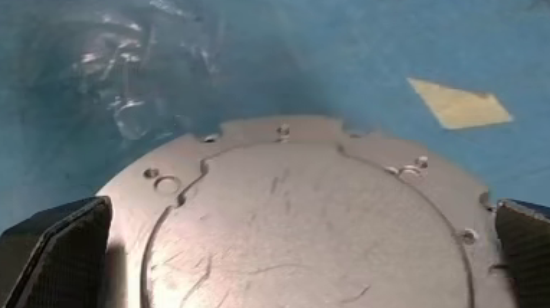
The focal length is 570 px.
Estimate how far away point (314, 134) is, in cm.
11.5
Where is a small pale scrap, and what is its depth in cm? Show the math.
Position in the image: (460, 108)
Edges: (425, 102), (512, 119)
Size in the image = sqrt((512 - 425)^2 + (119 - 102)^2) = 89 px
Real size ≈ 2.9 cm
Depth = focal length * real size / size in the image = 570 * 2.9 / 89 = 18.6 cm
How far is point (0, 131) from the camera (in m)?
0.203
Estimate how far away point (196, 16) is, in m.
0.247
